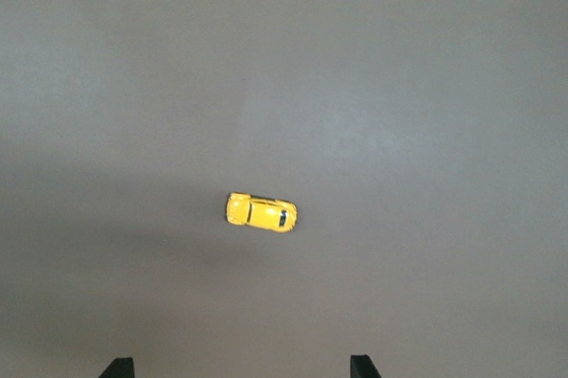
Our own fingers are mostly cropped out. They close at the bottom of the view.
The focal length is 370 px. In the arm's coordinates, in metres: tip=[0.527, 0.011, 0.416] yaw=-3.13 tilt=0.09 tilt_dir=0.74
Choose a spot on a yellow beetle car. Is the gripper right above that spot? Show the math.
Yellow beetle car: pixel (272, 214)
Spot straight below the gripper: (275, 223)
Error right in the picture: about -0.004 m
Error up in the picture: about 0.014 m
Picture right, in the arm's axes = (cos(yaw), sin(yaw)) = (cos(-3.13), sin(-3.13)) = (-1.000, -0.012)
Picture up, in the arm's axes = (-sin(yaw), cos(yaw)) = (0.012, -1.000)
Move = error right * picture right + error up * picture up = -0.004 * (-1.000, -0.012) + 0.014 * (0.012, -1.000) = (0.004, -0.014) m
Target = tip + move = (0.527, 0.011) + (0.004, -0.014) = (0.531, -0.003) m
Distance to move = sqrt(0.004^2 + (-0.014)^2) = 0.015 m
Lined up (within 0.02 m)? 0.015 < 0.02, so yes
